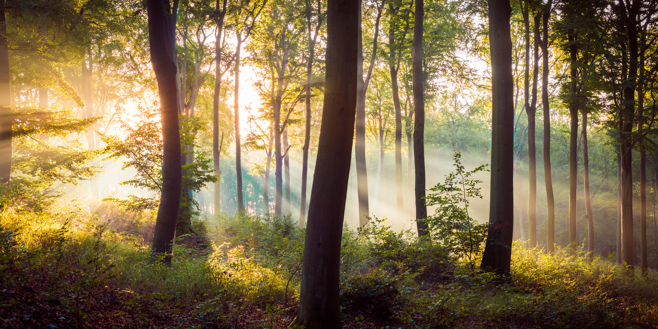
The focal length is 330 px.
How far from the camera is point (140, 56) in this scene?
63.7 feet

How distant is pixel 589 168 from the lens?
1415 inches

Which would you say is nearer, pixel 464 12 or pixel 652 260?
pixel 464 12

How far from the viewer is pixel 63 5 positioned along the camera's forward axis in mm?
10358

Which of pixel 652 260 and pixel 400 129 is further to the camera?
pixel 652 260

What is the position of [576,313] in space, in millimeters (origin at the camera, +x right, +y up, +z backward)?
(4722, -2851, -6239)

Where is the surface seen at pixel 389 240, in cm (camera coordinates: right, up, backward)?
(190, -235, -1025)

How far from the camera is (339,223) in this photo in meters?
4.73

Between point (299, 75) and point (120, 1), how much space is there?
10250 millimetres

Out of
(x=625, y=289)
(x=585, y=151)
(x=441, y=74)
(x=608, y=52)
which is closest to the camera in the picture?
(x=625, y=289)

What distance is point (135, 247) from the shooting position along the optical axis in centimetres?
875

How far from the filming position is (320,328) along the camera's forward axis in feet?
14.8

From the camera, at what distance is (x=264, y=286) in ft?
21.0

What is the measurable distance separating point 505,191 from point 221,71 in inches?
675

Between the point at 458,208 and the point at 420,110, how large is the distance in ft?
16.2

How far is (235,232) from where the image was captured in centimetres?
1533

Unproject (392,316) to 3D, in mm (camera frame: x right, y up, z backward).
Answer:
(1038, -2490, -5382)

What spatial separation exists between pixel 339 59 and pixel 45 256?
539cm

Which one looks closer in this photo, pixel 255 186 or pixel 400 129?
pixel 400 129

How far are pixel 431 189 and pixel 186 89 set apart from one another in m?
17.7

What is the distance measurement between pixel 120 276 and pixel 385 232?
7.22m

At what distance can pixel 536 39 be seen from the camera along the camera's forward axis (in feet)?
50.0

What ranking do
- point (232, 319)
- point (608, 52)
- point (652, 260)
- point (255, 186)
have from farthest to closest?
1. point (255, 186)
2. point (652, 260)
3. point (608, 52)
4. point (232, 319)
